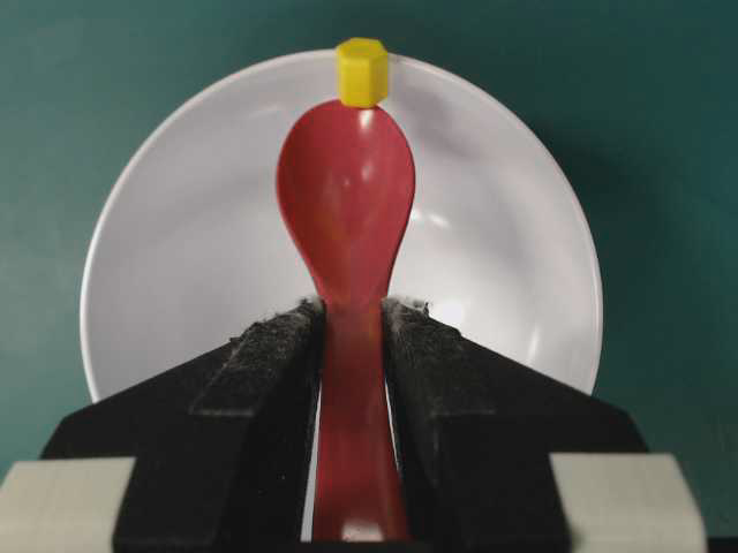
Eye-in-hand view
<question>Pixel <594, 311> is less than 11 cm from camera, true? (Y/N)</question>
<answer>N</answer>
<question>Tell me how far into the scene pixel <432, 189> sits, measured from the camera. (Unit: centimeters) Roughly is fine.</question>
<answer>roughly 26 cm</answer>
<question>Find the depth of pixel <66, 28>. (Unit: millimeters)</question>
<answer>roughly 309 mm</answer>
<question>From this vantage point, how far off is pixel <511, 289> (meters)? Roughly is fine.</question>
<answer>roughly 0.24 m</answer>
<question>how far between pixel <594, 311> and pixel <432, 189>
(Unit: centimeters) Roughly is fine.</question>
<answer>roughly 8 cm</answer>
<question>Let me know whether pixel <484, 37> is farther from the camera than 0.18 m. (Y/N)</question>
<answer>Y</answer>
